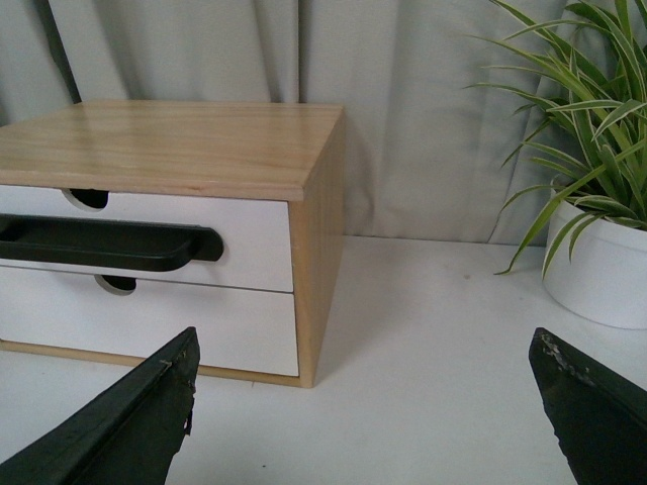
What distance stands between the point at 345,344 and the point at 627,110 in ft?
1.076

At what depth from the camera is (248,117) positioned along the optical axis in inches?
18.38

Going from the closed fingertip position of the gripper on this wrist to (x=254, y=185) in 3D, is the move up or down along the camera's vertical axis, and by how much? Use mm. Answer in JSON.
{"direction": "up", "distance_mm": 67}

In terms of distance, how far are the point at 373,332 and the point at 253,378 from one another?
148 millimetres

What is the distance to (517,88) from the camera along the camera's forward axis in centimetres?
49.2

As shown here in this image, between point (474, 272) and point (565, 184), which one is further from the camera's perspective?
point (474, 272)

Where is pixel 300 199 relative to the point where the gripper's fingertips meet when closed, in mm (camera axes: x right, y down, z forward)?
(-24, -56, 185)

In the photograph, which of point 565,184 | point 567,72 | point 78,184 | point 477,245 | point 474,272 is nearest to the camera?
point 78,184

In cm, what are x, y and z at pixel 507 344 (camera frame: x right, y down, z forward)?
(20.9, 11.0, 45.4)

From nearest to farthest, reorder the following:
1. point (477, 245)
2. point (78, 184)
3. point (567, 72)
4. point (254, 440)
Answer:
1. point (78, 184)
2. point (254, 440)
3. point (567, 72)
4. point (477, 245)

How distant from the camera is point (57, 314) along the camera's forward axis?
1.296 feet

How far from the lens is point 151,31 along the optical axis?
1.699ft

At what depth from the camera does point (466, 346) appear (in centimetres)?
45.1

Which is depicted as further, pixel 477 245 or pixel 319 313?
pixel 477 245

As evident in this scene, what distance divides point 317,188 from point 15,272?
0.292m

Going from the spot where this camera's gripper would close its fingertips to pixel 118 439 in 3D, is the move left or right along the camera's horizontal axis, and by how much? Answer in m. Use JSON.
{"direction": "left", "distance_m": 0.042}

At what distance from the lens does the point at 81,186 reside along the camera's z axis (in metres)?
0.312

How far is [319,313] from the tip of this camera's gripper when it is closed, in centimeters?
30.9

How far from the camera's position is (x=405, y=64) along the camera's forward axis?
1.652 ft

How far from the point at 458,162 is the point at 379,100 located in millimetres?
141

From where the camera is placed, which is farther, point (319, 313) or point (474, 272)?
point (474, 272)

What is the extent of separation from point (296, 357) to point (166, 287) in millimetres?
133

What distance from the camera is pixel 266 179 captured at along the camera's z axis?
29.4 centimetres

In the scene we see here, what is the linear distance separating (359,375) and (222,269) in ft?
0.608

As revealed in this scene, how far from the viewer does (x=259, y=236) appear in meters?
0.306

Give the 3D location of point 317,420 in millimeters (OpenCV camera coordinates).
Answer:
(-5, 159, 368)

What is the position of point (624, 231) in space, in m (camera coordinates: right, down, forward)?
(0.306, -0.016, 0.406)
